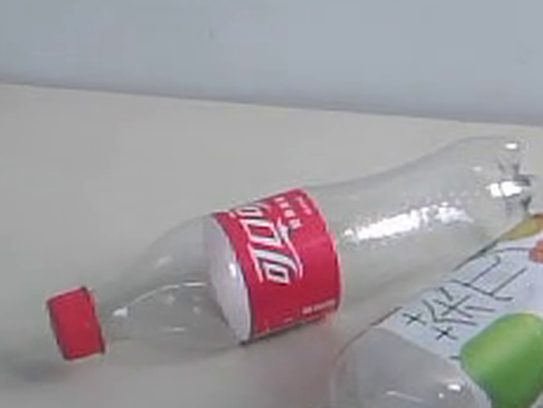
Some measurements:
(1) For my lab report, what is the width of the red label? Reply in plain English.
Solution: The red label is approximately 47 millimetres in width.
(2) Please report the distance between the lens and the red cap. Reply in plain English.
Solution: The z-distance from the camera to the red cap is 529 millimetres.
(3) In the actual world, the red label seen at <279, 237> is how far from the red cap seen at <76, 319>? Reply in plain English.
Solution: Measured point to point, the red label seen at <279, 237> and the red cap seen at <76, 319> are 101 millimetres apart.
